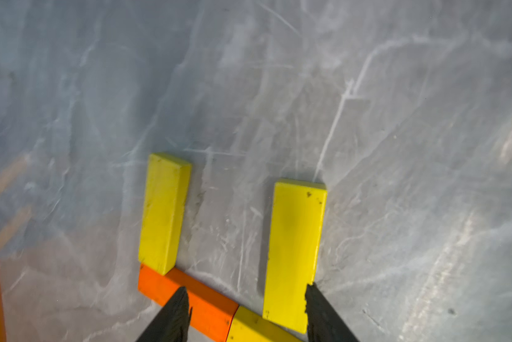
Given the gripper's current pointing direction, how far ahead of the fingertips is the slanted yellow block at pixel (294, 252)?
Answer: 3 cm.
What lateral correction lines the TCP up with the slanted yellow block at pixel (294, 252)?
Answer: Right by 3 cm.
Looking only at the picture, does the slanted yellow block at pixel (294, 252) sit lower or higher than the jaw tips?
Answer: Higher.
